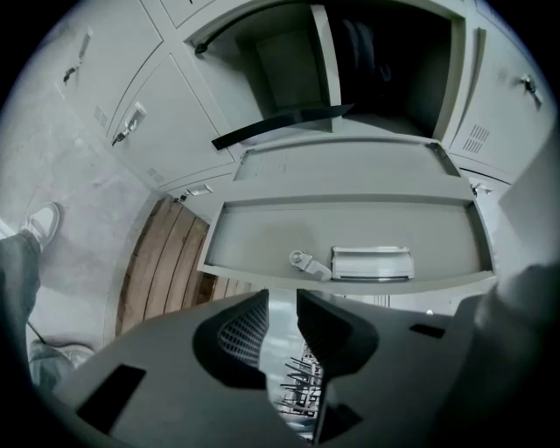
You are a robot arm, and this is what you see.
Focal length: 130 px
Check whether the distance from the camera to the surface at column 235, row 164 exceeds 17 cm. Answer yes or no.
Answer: yes
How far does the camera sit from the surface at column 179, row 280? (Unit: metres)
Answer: About 0.465 m from the camera.
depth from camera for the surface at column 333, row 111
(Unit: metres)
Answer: Its depth is about 0.194 m.
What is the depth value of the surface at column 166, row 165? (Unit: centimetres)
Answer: Approximately 30.7 cm.
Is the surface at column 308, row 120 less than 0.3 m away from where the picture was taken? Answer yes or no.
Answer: yes
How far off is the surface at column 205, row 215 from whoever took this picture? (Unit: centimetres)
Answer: 55.9 cm.
